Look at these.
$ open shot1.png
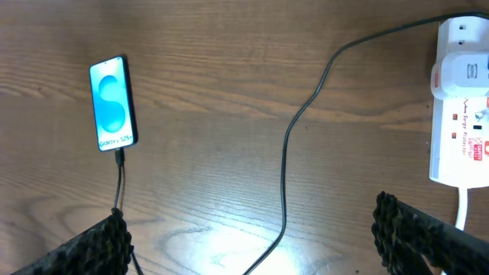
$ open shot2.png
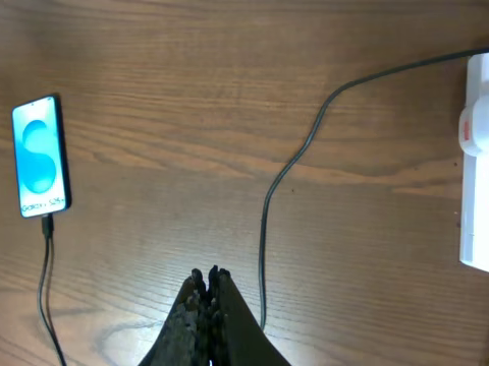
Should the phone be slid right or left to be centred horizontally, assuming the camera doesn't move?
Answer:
right
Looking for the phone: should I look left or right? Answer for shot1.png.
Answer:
left
